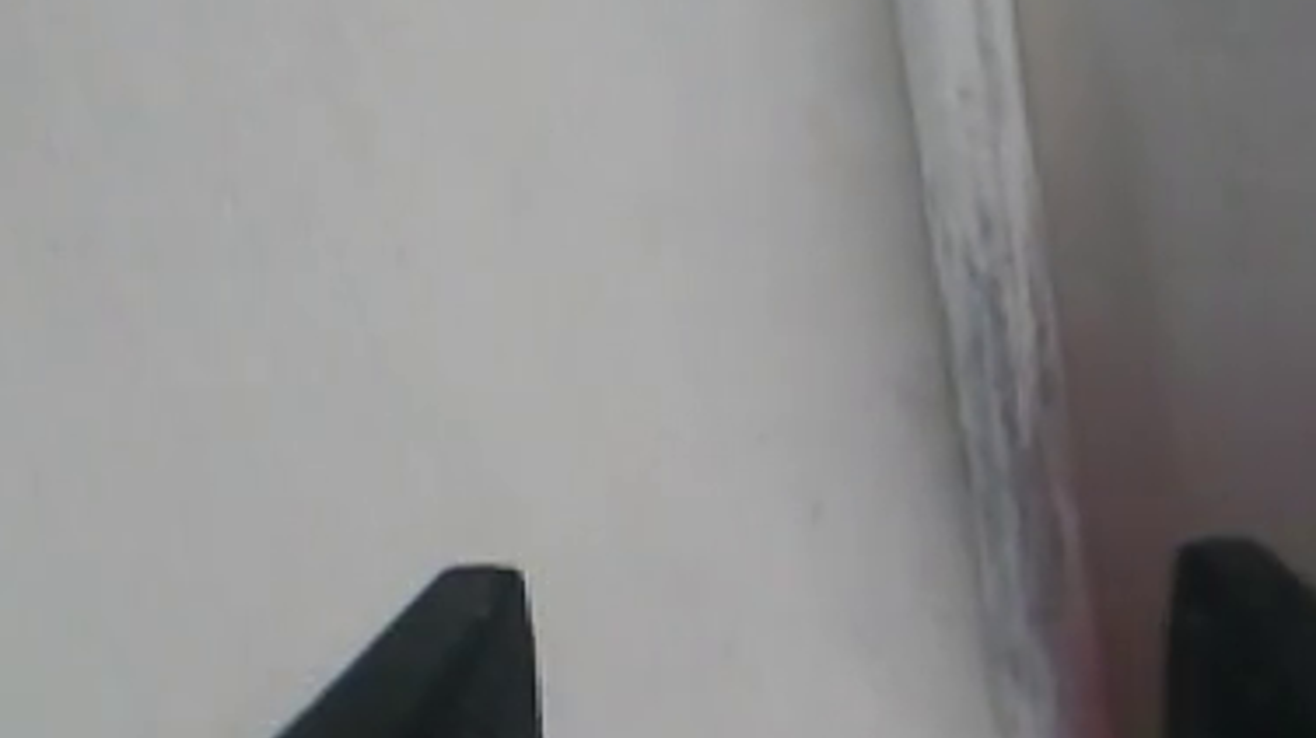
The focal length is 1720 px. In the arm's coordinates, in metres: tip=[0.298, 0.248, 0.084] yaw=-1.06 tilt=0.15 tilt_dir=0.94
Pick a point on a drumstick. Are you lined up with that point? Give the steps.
Drumstick: pixel (960, 166)
Going straight down, the gripper lands at: (874, 288)
Offset right in the picture: about 0.010 m
Offset up in the picture: about 0.017 m
Picture right, in the arm's axes = (cos(yaw), sin(yaw)) = (cos(-1.06), sin(-1.06)) = (0.489, -0.872)
Picture up, in the arm's axes = (-sin(yaw), cos(yaw)) = (0.872, 0.489)
Move = offset right * picture right + offset up * picture up = 0.010 * (0.489, -0.872) + 0.017 * (0.872, 0.489) = (0.020, 0.000) m
Goal = tip + move = (0.298, 0.248) + (0.020, 0.000) = (0.318, 0.248) m
Length of the move = sqrt(0.020^2 + 0.000^2) = 0.02000 m
Lined up (within 0.02 m)? 0.02000 >= 0.02, so no
